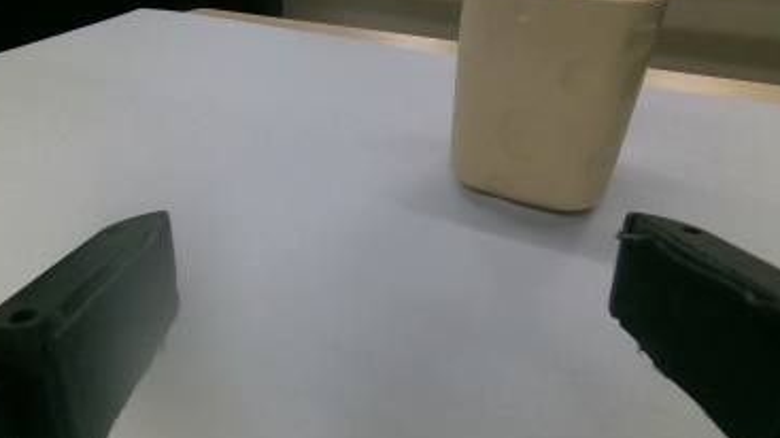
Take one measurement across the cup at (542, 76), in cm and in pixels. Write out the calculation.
Physical span ≈ 7.9 cm
Edges: (457, 62), (638, 92)
Span in pixels = √((638 − 457)² + (92 − 62)²) = 183 px
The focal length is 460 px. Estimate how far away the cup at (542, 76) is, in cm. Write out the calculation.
Depth = focal length × physical span / span in pixels = 460 × 7.9 / 183 = 19.9 cm
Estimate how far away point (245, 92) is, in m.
0.39
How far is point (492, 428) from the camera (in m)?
0.15
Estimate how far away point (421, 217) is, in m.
0.24
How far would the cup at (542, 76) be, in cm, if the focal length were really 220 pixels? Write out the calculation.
Depth = focal length × physical span / span in pixels = 220 × 7.9 / 183 = 9.5 cm
